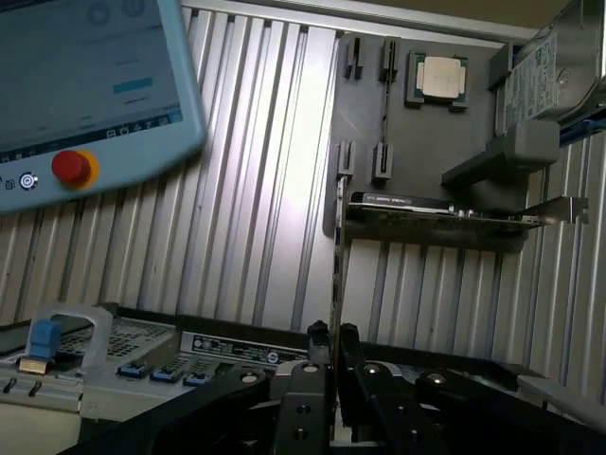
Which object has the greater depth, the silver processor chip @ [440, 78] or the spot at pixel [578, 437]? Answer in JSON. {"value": "silver processor chip @ [440, 78]"}
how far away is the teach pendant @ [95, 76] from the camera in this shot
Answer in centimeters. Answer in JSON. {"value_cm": 35.9}
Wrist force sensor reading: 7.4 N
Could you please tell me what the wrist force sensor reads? It reads 7.4 N.
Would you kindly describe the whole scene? The photo looks over a ridged metal work surface, with a light-blue control pendant at the upper left and a dark grey holder carrying computer parts, including a square processor, at the upper right. Along the bottom are what look like parts of an open computer chassis, with a black gripper in front of them.
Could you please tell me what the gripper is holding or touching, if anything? The gripper's black fingers are holding a thin, flat board seen edge-on.
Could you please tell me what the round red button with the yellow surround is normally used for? It is normally used as an emergency stop to halt the machine quickly.
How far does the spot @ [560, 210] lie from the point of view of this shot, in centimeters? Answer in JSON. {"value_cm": 26.8}
